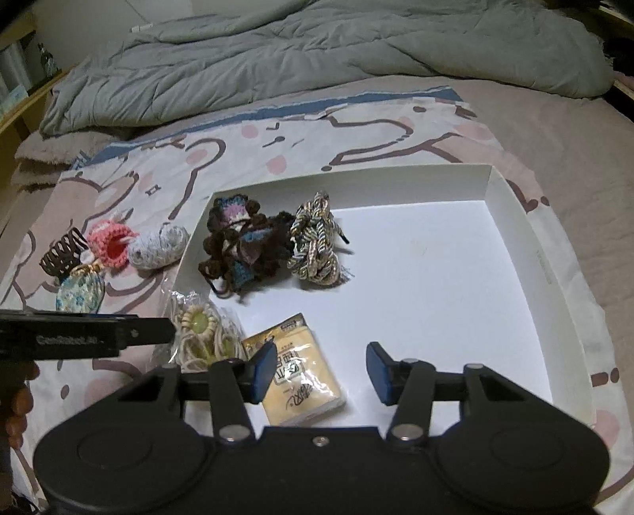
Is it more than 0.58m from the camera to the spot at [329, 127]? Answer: no
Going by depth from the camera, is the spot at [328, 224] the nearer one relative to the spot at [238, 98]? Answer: yes
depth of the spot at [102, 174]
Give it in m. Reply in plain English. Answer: About 0.497m from the camera.
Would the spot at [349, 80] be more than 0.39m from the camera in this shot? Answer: yes
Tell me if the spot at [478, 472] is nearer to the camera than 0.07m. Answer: yes
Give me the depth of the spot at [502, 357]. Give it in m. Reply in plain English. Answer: The camera is 0.200m from the spot at [502, 357].
